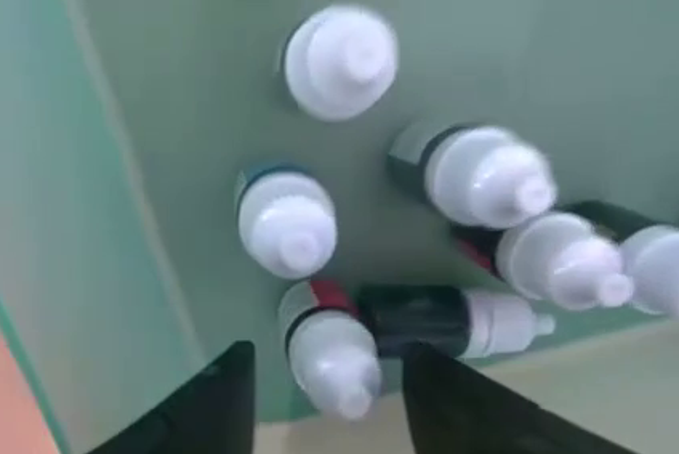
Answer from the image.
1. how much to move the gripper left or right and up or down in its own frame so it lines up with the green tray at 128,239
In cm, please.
4.5 cm to the left, 2.1 cm up.
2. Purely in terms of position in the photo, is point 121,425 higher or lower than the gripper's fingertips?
Lower.
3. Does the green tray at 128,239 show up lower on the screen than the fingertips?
No.
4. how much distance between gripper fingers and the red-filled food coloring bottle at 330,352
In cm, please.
1.1 cm.
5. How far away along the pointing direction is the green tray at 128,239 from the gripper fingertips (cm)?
2.8 cm.
